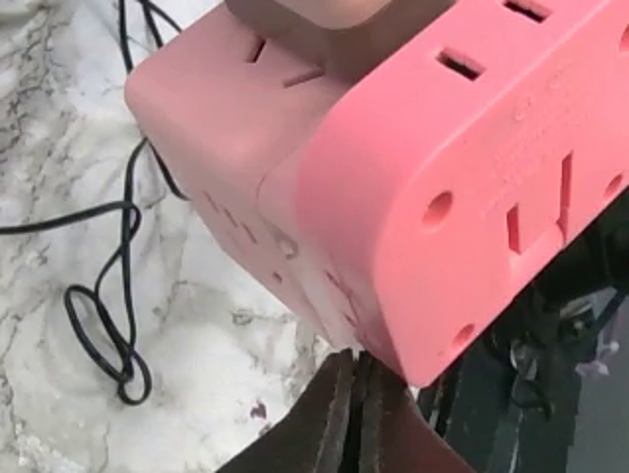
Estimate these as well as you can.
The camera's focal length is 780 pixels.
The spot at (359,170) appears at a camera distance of 9 centimeters.
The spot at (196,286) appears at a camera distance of 37 centimeters.
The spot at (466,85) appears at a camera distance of 10 centimeters.
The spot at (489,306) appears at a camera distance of 13 centimeters.
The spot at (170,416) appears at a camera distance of 34 centimeters.
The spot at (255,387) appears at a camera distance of 37 centimeters.
